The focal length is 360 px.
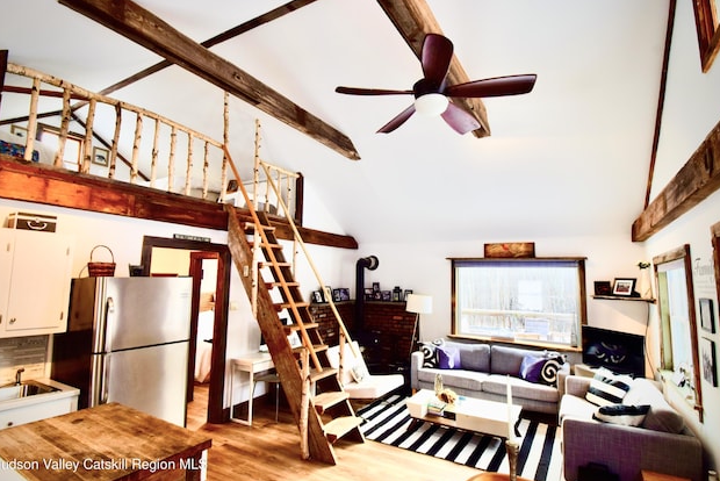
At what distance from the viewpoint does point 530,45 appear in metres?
3.31

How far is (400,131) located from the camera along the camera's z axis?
15.3 feet

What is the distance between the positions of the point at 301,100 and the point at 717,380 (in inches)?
186

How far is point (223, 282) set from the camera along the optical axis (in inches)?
182

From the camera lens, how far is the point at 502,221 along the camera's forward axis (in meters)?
5.60

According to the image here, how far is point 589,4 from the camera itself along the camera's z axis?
292 centimetres

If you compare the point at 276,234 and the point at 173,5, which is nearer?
the point at 173,5

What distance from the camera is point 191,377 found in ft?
16.4

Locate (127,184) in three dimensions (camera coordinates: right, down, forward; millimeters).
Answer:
(-2302, -557, 3559)

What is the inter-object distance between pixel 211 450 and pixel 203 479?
2.15 meters

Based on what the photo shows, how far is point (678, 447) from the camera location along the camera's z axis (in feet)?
8.43

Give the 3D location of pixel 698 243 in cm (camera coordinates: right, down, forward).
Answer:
(249, 2, 264)

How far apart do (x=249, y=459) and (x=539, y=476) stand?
8.93 feet

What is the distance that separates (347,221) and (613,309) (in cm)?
437

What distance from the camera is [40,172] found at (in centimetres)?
296

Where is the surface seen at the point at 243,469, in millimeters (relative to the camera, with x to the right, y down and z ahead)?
(-1073, 2108, 3320)

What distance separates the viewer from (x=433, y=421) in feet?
12.8

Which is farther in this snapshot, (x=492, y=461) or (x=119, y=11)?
(x=492, y=461)

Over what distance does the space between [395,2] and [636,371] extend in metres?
4.82

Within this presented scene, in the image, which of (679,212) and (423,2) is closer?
(423,2)

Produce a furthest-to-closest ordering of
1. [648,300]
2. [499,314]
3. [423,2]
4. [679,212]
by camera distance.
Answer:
1. [499,314]
2. [648,300]
3. [679,212]
4. [423,2]

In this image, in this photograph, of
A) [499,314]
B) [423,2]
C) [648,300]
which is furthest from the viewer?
[499,314]

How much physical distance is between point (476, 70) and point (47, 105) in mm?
5722
